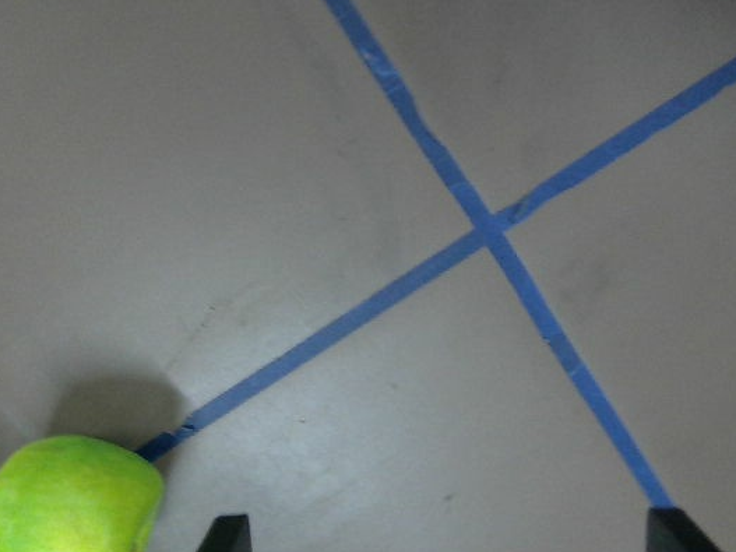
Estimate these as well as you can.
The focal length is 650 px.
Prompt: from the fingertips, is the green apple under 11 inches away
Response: Yes

